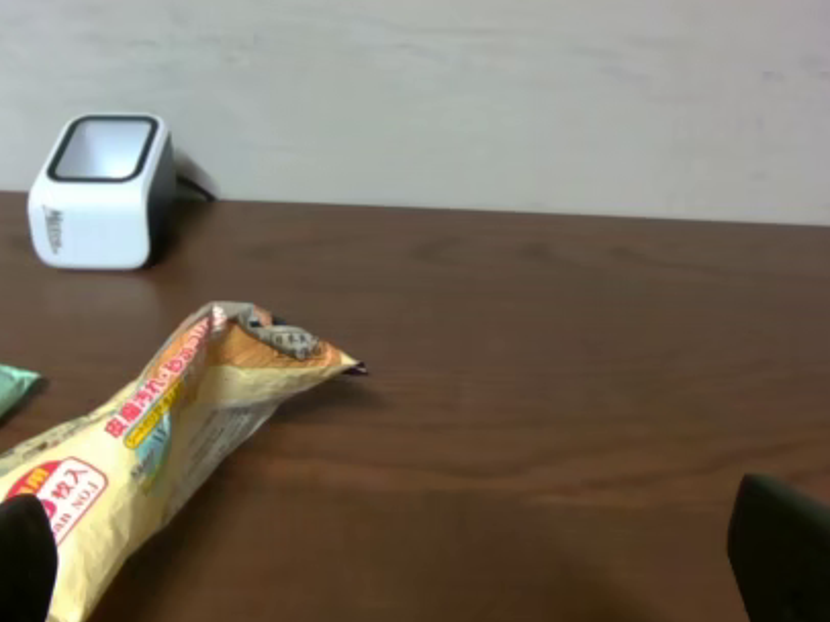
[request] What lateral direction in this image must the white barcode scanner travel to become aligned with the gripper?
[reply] right
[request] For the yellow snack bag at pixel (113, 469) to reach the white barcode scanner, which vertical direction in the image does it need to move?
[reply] up
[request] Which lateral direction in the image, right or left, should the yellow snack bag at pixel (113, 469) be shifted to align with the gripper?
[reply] right
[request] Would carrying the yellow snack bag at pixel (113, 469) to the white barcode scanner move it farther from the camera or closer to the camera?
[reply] farther
